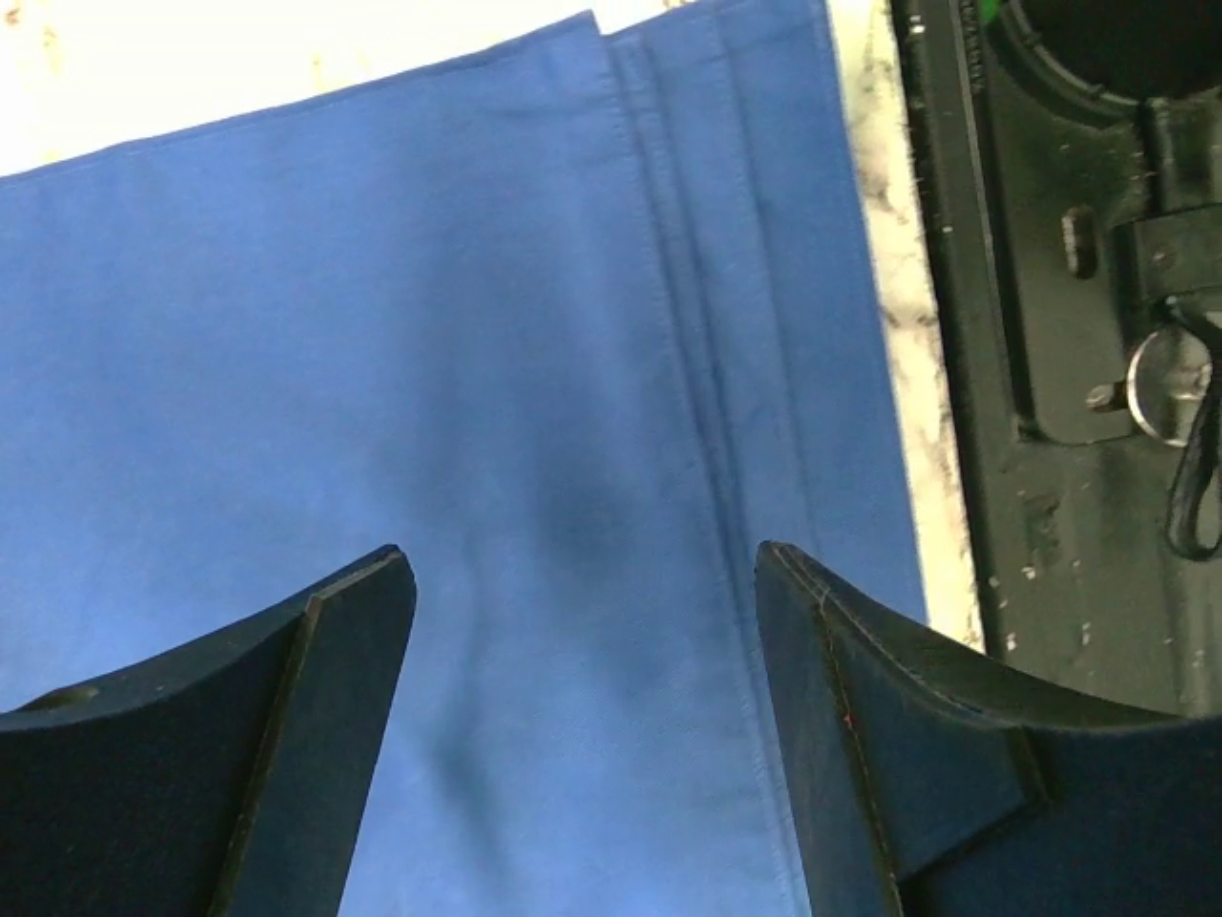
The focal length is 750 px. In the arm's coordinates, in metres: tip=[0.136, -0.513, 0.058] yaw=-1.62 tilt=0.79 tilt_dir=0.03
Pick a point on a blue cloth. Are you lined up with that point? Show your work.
Blue cloth: at (503, 314)
Going straight down, the gripper lands at: (598, 533)
Gap right in the image ≈ -0.022 m
Gap up in the image ≈ 0.053 m
Image right, in the arm's axes = (cos(yaw), sin(yaw)) = (cos(-1.62), sin(-1.62)) = (-0.049, -0.999)
Image up, in the arm's axes = (-sin(yaw), cos(yaw)) = (0.999, -0.049)
Move = gap right × image right + gap up × image up = -0.022 × (-0.049, -0.999) + 0.053 × (0.999, -0.049) = (0.054, 0.019) m
Goal = tip + move = (0.136, -0.513) + (0.054, 0.019) = (0.190, -0.494) m
Length of the move = √(0.054² + 0.019²) = 0.057 m
Lined up (within 0.02 m)? 0.057 ≥ 0.02, so no
